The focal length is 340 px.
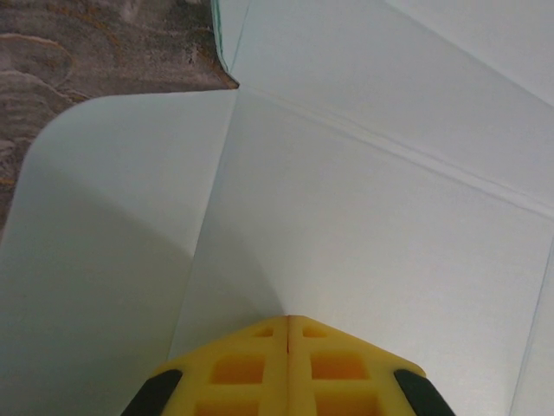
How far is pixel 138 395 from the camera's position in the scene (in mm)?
56

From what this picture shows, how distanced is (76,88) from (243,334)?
0.066 metres

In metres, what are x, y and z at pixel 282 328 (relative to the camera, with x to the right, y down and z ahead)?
(0.000, 0.029, 0.081)

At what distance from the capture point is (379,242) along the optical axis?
4.18 inches

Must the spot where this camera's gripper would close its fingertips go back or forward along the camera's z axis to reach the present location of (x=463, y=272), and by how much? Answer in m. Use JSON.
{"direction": "forward", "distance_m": 0.028}

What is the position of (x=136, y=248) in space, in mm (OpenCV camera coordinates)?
(-34, 9, 80)

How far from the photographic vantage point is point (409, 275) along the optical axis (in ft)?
0.367

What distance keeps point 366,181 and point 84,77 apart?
0.077m

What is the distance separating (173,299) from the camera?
0.084 metres

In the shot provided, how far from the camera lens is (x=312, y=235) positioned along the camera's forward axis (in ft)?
0.319

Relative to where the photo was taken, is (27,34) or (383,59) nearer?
(27,34)

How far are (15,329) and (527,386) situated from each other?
0.589ft

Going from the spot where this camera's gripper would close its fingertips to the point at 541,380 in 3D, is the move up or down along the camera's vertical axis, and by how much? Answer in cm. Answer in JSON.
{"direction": "down", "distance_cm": 3.7}

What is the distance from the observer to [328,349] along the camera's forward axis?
0.232ft

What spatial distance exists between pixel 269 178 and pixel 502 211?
0.093m

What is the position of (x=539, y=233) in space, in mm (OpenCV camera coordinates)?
(104, 10, 135)

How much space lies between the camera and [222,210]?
0.285ft

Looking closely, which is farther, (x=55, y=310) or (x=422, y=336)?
(x=422, y=336)

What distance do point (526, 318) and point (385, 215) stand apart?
84mm

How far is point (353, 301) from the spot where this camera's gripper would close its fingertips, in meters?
0.025

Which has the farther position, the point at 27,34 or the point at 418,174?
the point at 418,174

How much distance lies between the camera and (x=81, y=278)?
0.076 m

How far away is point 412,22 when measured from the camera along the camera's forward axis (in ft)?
0.342

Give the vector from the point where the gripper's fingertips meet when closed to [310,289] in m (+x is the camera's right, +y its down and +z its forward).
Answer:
(0.007, -0.012, 0.005)
